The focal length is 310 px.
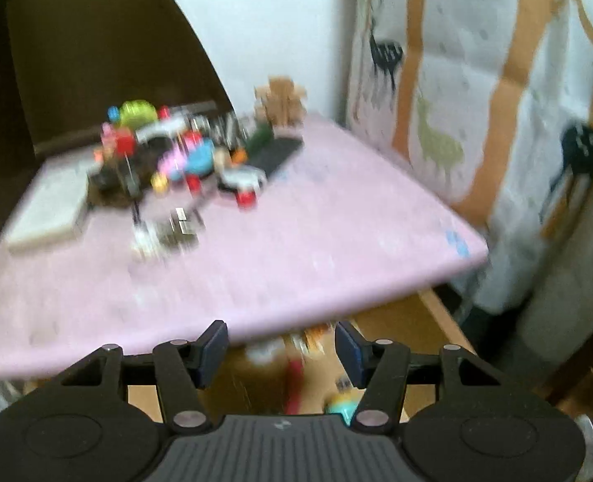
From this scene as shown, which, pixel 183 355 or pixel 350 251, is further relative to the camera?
pixel 350 251

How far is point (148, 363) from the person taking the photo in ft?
0.278

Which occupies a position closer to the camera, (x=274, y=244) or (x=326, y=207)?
(x=274, y=244)

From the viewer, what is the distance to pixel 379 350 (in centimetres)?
10.0

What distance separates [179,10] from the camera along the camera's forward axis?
0.326 m

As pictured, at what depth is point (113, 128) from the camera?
0.361 m

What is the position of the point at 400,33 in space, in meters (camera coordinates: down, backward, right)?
(-0.232, -0.278, 0.117)

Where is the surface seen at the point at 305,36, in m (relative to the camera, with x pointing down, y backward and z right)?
(-0.344, -0.445, 0.018)

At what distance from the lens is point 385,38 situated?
30.2 centimetres

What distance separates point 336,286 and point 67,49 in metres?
0.470

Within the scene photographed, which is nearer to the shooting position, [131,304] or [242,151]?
[131,304]

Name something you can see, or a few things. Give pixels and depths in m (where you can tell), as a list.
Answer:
- white box (50, 207): 0.239 m
- pink tabletop (276, 258): 0.225 m
- open wooden drawer (413, 329): 0.277 m
- pink stick (294, 384)
- teal toy (340, 408)
- deer-print curtain (471, 99): 0.237 m

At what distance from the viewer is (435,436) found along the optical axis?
0.050 meters

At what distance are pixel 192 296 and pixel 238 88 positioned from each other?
394 mm

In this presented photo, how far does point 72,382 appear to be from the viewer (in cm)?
6.5

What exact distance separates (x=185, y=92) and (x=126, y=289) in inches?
13.65

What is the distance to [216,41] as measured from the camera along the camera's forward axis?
0.397 metres

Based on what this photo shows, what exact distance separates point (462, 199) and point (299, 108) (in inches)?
10.36
